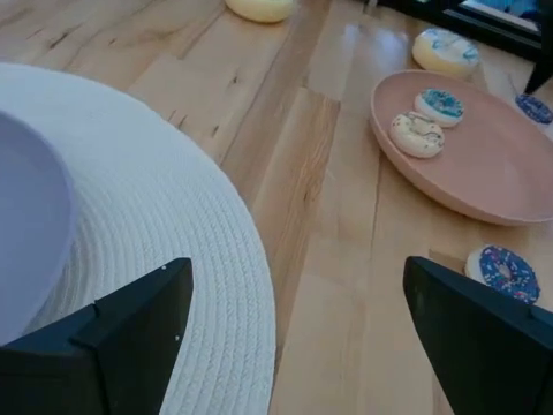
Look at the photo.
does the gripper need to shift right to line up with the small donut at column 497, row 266 Yes.
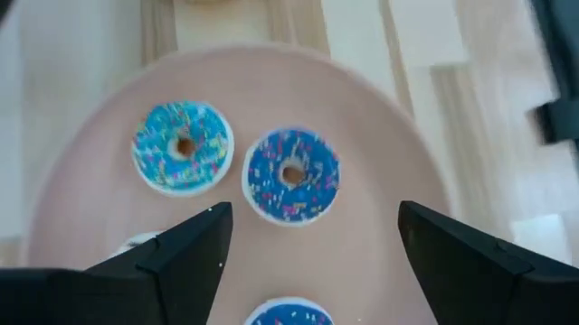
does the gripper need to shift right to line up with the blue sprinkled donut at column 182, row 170 No.
